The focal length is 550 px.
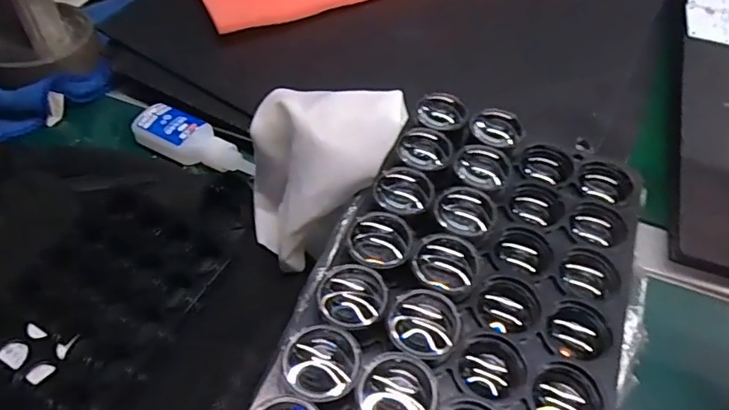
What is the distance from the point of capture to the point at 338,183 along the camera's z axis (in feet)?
0.863

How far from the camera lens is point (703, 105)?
17.10 inches

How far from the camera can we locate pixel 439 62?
480mm

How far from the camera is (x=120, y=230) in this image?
321 millimetres

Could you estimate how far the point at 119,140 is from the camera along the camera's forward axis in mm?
408

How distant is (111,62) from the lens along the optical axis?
0.433 metres

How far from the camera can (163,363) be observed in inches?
11.26

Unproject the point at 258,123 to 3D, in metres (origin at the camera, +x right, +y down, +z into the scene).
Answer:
(-0.055, -0.043, 0.288)

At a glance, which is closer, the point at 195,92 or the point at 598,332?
the point at 598,332

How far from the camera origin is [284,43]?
44.4 cm

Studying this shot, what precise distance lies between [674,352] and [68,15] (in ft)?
1.653

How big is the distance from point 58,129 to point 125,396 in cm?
23.9

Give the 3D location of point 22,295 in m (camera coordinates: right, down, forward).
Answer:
(-0.188, 0.050, 0.303)

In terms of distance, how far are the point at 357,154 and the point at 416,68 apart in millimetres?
239

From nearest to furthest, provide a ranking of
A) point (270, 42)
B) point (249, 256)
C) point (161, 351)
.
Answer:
point (161, 351) < point (249, 256) < point (270, 42)

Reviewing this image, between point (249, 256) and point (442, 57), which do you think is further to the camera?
point (442, 57)

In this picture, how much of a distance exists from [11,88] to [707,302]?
1.646 feet

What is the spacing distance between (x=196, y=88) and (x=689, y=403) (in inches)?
15.03

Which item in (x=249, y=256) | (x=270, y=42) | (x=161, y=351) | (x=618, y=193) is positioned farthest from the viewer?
(x=270, y=42)

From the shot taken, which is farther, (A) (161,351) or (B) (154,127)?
(B) (154,127)

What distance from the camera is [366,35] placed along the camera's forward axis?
470mm

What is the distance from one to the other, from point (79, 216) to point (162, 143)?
0.086 meters

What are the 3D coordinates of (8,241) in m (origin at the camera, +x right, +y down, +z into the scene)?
(-0.201, 0.021, 0.312)
